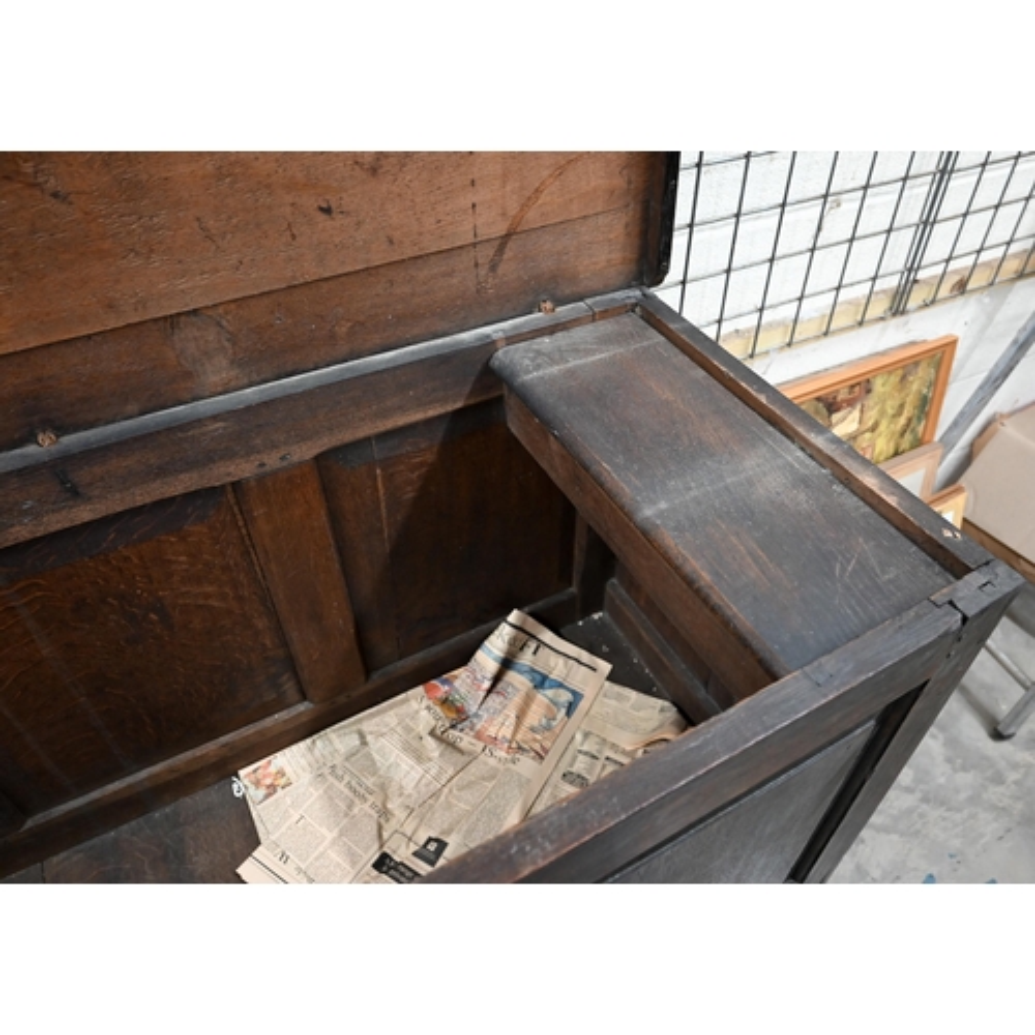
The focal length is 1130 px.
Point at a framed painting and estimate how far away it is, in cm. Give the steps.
Location: (882, 398)
Edge pixels: (806, 410), (947, 381)
Size in the image = √((947 - 806)² + (410 - 381)²) = 144 px
True size ≈ 21.4 cm
Distance = focal length × true size / size in the image = 1130 × 21.4 / 144 = 167.9 cm
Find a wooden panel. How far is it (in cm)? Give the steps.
Location: (708, 501)
Edge pixels: (510, 348), (866, 630)
Size in the image = √((866 - 510)² + (630 - 348)²) = 454 px
True size ≈ 39.0 cm
Distance = focal length × true size / size in the image = 1130 × 39.0 / 454 = 97.1 cm
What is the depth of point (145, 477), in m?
1.022
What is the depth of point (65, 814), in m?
1.228
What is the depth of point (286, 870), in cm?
121.7
